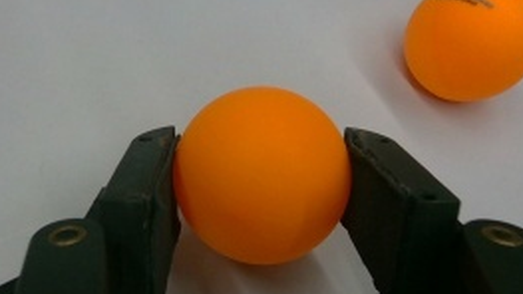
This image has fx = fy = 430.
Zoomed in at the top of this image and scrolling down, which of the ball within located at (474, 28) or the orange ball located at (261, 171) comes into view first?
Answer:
The ball within.
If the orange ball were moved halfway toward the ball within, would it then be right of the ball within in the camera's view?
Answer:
No.
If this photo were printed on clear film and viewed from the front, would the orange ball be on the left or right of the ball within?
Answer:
Left.
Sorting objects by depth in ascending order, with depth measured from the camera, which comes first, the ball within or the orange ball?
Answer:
The orange ball.
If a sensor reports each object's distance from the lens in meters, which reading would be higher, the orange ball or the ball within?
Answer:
The ball within.
